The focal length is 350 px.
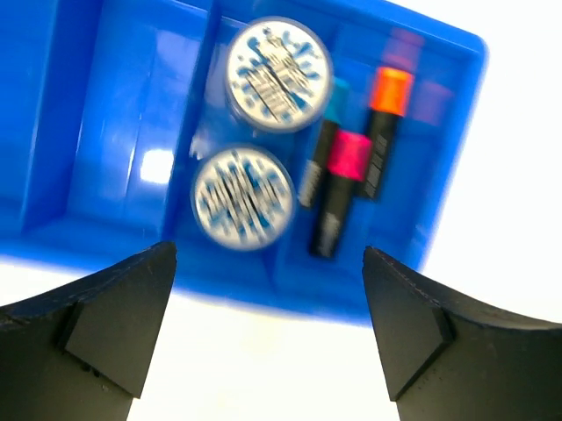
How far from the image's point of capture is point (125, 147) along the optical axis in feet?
0.85

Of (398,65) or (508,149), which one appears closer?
(398,65)

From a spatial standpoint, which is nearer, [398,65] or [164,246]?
[164,246]

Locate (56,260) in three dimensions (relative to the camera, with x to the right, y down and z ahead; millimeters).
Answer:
(-132, 28, 200)

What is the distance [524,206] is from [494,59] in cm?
14.0

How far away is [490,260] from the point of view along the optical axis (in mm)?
334

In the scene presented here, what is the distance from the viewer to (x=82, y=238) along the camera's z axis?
23.5 centimetres

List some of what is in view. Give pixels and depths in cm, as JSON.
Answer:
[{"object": "blue tray", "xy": [106, 132], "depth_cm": 25.6}]

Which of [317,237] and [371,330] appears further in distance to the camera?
[371,330]

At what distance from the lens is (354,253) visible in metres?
0.30

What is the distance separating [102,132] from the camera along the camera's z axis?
0.839 ft

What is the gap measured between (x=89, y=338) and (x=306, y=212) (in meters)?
0.22

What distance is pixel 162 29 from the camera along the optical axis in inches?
9.77

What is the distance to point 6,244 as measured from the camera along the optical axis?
201 mm

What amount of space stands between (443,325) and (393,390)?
0.04 meters

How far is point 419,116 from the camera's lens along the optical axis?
0.26m

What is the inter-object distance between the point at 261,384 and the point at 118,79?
289 mm

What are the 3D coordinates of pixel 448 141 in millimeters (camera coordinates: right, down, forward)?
(106, -46, 217)
